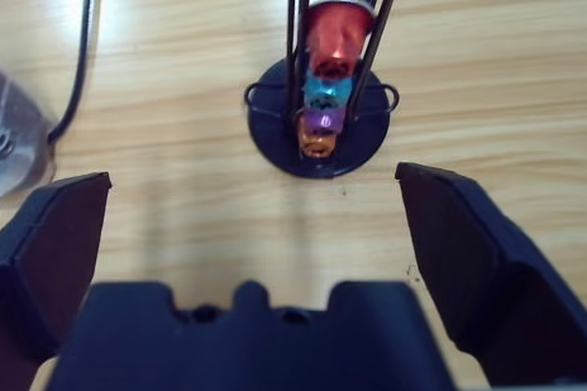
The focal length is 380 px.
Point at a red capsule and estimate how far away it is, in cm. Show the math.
Position in the image: (338, 23)
Edges: (307, 40), (364, 38)
Size in the image = √((364 − 307)² + (40 − 38)²) = 57 px
True size ≈ 2.5 cm
Distance from the camera = focal length × true size ÷ size in the image = 380 × 2.5 ÷ 57 = 16.7 cm
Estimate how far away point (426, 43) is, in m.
0.313
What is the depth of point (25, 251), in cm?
7.4
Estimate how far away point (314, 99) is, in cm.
20.3
